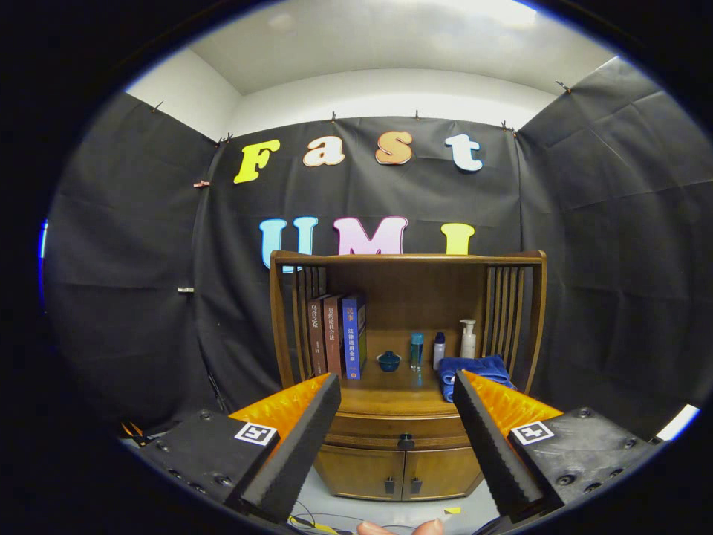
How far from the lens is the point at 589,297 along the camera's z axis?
67.8cm

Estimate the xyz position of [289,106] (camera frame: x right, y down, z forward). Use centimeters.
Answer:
(-59.0, -140.6, 142.5)

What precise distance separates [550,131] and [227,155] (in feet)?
6.654

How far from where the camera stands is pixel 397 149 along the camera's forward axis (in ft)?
3.848

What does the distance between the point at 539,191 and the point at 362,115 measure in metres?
1.191

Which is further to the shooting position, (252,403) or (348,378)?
(252,403)

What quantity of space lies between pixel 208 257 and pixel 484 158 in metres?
1.755

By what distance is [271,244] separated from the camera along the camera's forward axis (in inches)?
49.81

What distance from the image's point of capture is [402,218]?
3.704ft

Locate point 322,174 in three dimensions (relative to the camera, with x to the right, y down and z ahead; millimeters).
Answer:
(-202, -581, 1239)

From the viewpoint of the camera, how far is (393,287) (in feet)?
2.706

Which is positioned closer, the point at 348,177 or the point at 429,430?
the point at 429,430

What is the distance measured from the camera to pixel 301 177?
4.143ft

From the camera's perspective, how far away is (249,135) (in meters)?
1.393

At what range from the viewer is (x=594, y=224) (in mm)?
638

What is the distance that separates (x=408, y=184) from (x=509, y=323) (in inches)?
35.21
